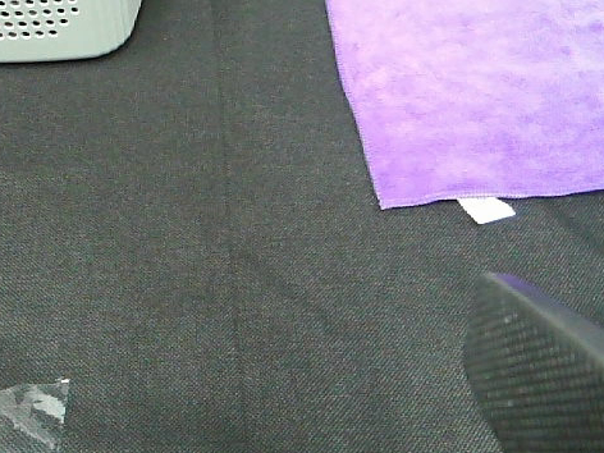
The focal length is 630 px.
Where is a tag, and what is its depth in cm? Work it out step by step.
Pixel: (484, 209)
Edges: (465, 210), (513, 210)
Span in pixels = 513 - 465 = 48 px
Physical span ≈ 3.3 cm
Depth = focal length · physical span / span in pixels = 630 · 3.3 / 48 = 43.3 cm
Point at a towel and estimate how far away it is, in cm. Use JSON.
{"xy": [481, 36], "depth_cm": 53.9}
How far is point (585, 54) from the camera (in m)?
0.52
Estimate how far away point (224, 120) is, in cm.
48.7
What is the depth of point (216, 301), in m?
0.39
